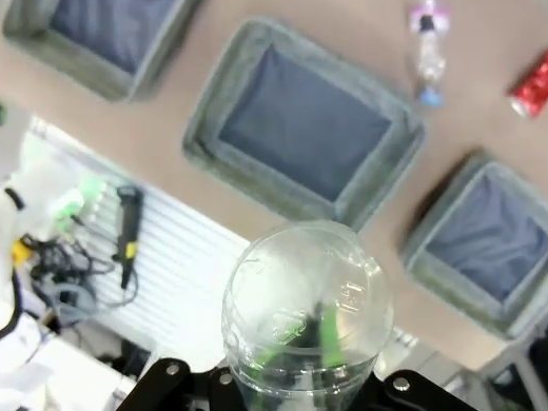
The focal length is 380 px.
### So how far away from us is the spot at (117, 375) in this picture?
90.6 cm or so.

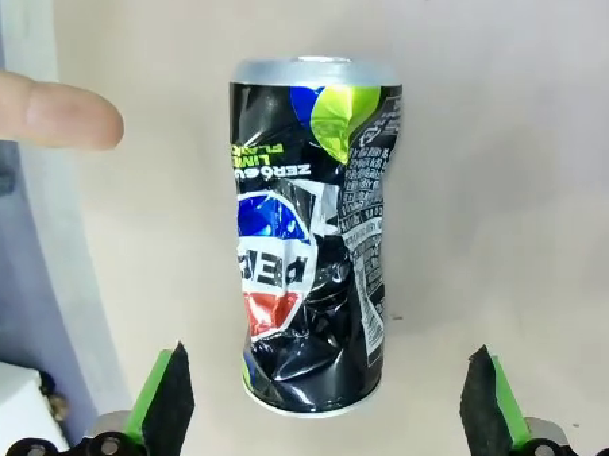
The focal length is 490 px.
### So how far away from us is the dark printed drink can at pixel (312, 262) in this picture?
14.2 cm or so.

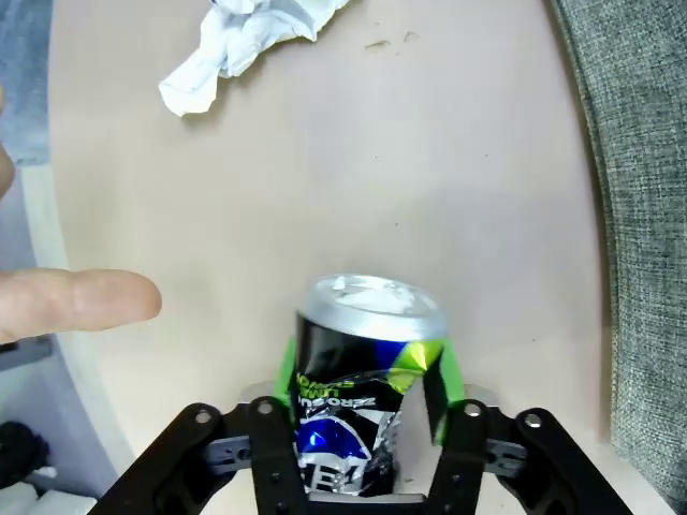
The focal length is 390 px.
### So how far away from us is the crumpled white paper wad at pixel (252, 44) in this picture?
12.6 cm or so.

